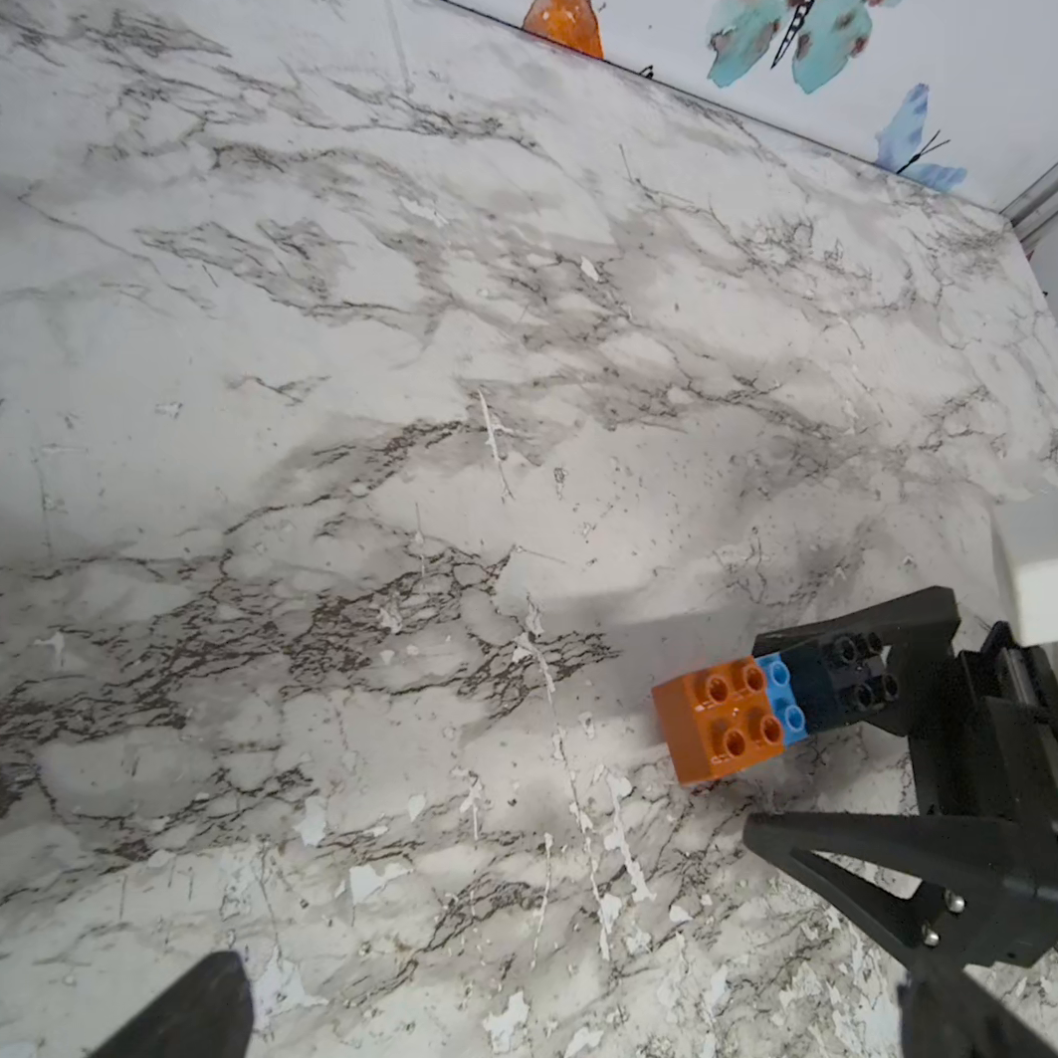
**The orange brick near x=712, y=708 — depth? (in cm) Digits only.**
22.4

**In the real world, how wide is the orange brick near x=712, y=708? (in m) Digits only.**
0.037

